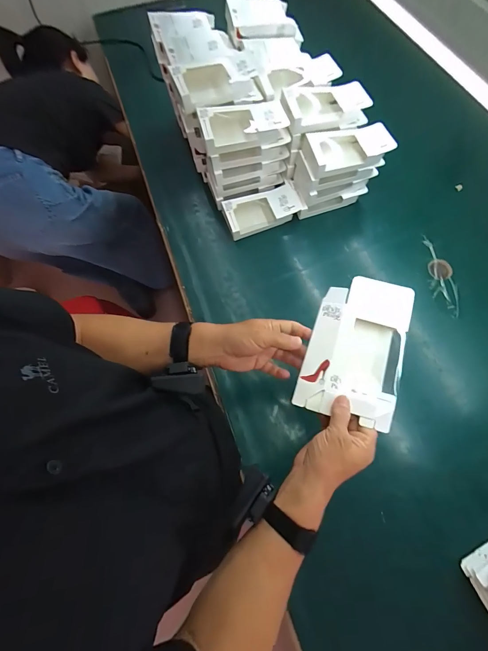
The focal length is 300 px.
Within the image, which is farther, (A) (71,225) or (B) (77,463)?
(A) (71,225)

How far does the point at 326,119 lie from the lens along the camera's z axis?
648mm

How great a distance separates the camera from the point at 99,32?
1.135 meters

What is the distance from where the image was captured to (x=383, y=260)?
0.685 meters

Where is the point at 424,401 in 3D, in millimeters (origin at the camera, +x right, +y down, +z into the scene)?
(377, 156, 570)

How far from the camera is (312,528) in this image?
331 mm

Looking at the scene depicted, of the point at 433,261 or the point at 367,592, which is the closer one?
the point at 367,592

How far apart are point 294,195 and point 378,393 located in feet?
1.893

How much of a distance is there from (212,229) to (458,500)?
2.616 ft

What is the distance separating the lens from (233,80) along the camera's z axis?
673mm

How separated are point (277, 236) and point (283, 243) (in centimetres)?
3.2

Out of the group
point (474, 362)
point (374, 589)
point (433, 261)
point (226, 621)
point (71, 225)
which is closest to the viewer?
point (226, 621)

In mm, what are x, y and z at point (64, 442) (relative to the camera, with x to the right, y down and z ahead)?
(-129, 86, 234)

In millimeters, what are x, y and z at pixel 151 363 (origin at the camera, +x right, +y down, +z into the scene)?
(-124, 52, 431)

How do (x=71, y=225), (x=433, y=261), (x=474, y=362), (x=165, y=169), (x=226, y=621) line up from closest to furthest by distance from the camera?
1. (x=226, y=621)
2. (x=474, y=362)
3. (x=433, y=261)
4. (x=71, y=225)
5. (x=165, y=169)

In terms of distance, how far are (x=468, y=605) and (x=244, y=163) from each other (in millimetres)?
958

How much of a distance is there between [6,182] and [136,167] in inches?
24.27

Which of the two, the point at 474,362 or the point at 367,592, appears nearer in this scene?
the point at 367,592

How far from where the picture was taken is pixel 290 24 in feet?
2.390

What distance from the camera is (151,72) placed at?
1048 millimetres

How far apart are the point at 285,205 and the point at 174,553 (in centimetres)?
72.7

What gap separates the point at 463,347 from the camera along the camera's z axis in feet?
2.014

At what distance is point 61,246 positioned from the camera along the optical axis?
2.981 feet
